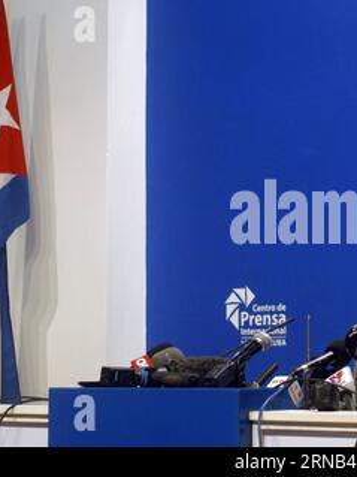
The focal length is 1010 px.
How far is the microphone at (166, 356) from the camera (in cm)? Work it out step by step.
Edge pixels: (146, 355), (185, 355)
True span parallel to the image plane ≈ 10.0 cm
Apparent span = 185 - 146 = 39 px
Depth = focal length · true span / apparent span = 1010 · 10.0 / 39 = 259.0 cm
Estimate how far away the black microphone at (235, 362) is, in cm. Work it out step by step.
Edge pixels: (207, 386), (270, 335)
True span parallel to the image plane ≈ 18.8 cm
Apparent span = √((270 - 207)² + (386 - 335)²) = 81 px
Depth = focal length · true span / apparent span = 1010 · 18.8 / 81 = 234.4 cm
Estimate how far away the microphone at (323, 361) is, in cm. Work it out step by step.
Edge pixels: (293, 375), (342, 340)
True span parallel to the image plane ≈ 14.7 cm
Apparent span = √((342 - 293)² + (375 - 340)²) = 60 px
Depth = focal length · true span / apparent span = 1010 · 14.7 / 60 = 247.4 cm
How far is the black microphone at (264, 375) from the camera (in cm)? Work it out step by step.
Edge pixels: (251, 388), (277, 364)
True span parallel to the image plane ≈ 9.1 cm
Apparent span = √((277 - 251)² + (388 - 364)²) = 35 px
Depth = focal length · true span / apparent span = 1010 · 9.1 / 35 = 262.6 cm
